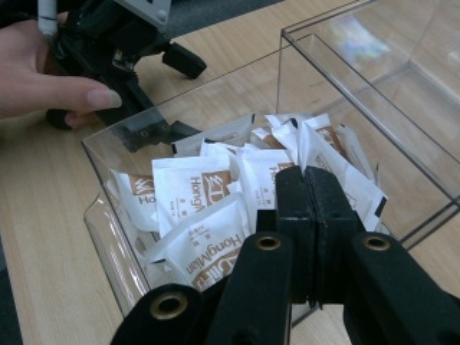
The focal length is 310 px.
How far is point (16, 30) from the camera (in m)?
0.210
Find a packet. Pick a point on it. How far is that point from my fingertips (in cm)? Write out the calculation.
Where the fingertips would meet: pixel (300, 190), depth: about 11.2 cm
Packet: pixel (199, 247), depth: about 17.5 cm
Ahead = object depth - fingertip depth = 17.5 - 11.2 = 6.3 cm
Right of the fingertips: about -5.2 cm
Down from the fingertips: about 3.6 cm
Distance = sqrt(ahead^2 + right^2 + down^2) = sqrt(6.3^2 + (-5.2)^2 + 3.6^2) = 8.9 cm
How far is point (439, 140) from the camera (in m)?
0.306
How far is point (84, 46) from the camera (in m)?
0.214
